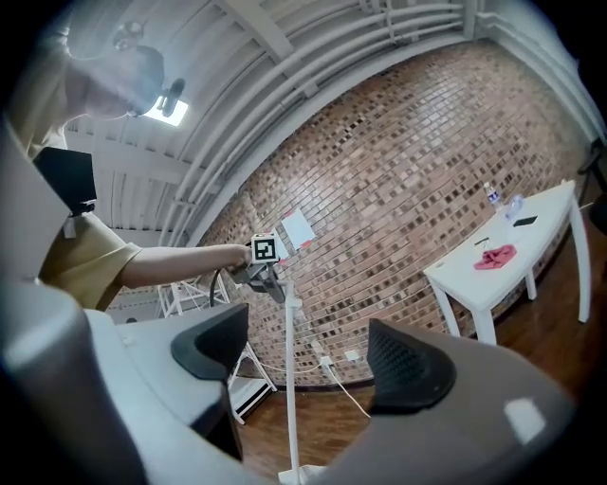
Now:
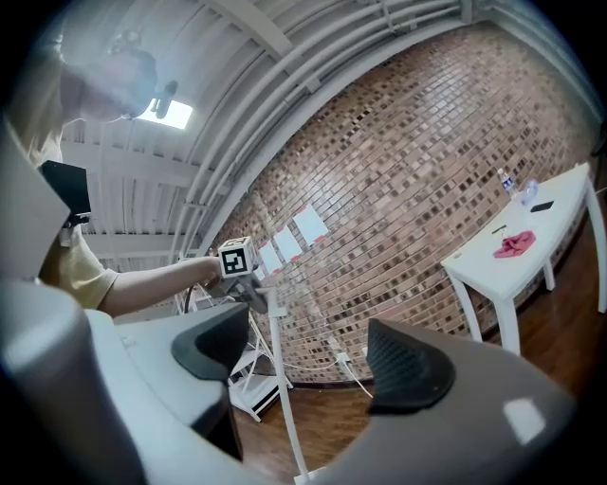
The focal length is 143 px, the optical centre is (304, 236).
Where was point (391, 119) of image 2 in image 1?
[383, 129]
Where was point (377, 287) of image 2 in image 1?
[361, 293]
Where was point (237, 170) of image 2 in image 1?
[228, 169]
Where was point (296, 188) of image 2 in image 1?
[286, 191]
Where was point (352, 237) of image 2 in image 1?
[338, 243]
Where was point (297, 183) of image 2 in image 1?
[287, 187]
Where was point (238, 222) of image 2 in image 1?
[226, 222]
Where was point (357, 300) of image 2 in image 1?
[340, 305]
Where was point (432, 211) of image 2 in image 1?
[416, 221]
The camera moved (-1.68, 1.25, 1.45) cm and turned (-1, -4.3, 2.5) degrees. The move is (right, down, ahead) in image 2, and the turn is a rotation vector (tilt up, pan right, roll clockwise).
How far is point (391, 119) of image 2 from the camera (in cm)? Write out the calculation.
Match in image 1: (383, 129)
Lens distortion: too large to triangulate
Depth by eye ≈ 80.4 cm
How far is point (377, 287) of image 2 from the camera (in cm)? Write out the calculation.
Match in image 1: (361, 293)
Lens distortion: too large to triangulate
Depth by eye ≈ 88.1 cm
